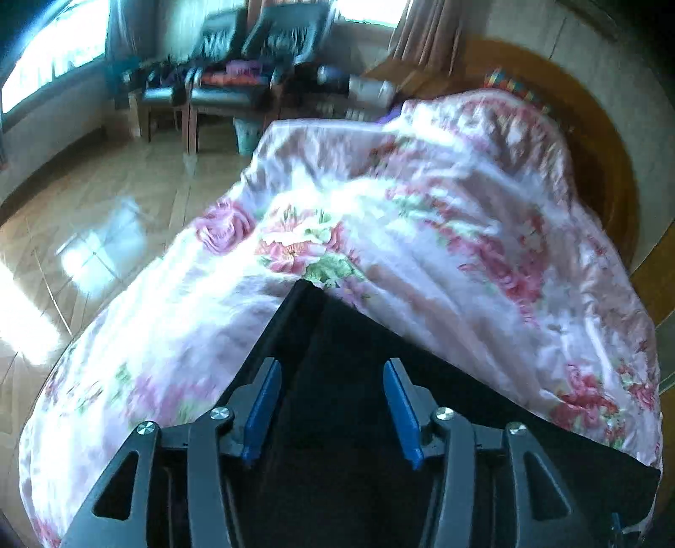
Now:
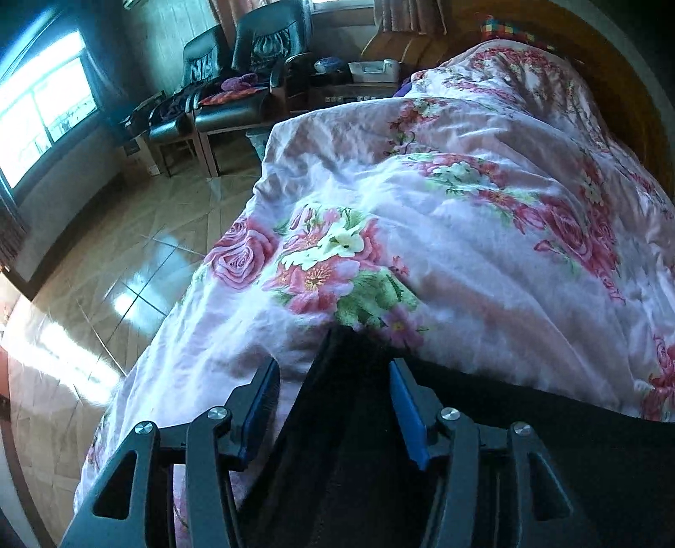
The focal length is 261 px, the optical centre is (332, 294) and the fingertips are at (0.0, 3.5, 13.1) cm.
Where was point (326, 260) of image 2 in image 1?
[302, 242]
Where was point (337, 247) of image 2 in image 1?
[310, 235]
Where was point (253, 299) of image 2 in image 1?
[238, 261]
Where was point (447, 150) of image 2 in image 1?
[411, 182]
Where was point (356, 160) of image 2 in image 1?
[333, 174]
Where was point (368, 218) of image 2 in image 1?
[336, 220]
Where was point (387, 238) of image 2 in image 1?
[349, 236]
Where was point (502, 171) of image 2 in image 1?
[450, 208]
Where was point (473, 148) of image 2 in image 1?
[432, 185]
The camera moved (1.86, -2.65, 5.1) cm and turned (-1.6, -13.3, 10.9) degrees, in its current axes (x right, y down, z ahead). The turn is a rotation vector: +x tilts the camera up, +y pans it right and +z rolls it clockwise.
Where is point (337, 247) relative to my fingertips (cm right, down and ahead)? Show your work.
In image 1: (310, 235)
Lens distortion: small
Corrected for the turn = (310, 235) rotated by (1.6, 13.3, -10.9) degrees = (359, 227)
Parallax in x = 359 - 337 = 22 px
Pixels from centre = 359 - 332 = 27 px
Depth = (focal length * move right - pixels from centre * move ahead) / parallax = (261 * 1.86 - 27 * 5.1) / 22 = (485.46 - 137.7) / 22 = 347.76 / 22 = 15.8 cm
Right of the camera = (x - centre x) * depth / focal length = (337 - 332) * 15.8 / 261 = 0.3 cm
Down from the camera = (y - centre y) * depth / focal length = (247 - 294) * 15.8 / 261 = -2.8 cm
Offset = (right, down, depth) - fingertips = (0.3, -2.8, 15.8) - (0.0, 3.5, 13.1) = (0.3, -6.3, 2.7) cm
Would closing now pinch that exact spot? no
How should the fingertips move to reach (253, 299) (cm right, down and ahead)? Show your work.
In image 1: (238, 261)
Lens distortion: too large to triangulate
Depth by eye: about 16.6 cm
Right of the camera: about -5.2 cm
Down from the camera: about 0.3 cm
Offset = (right, down, depth) - fingertips = (-5.2, 0.3, 16.6) - (0.0, 3.5, 13.1) = (-5.2, -3.2, 3.5) cm
Would closing now pinch that exact spot? no
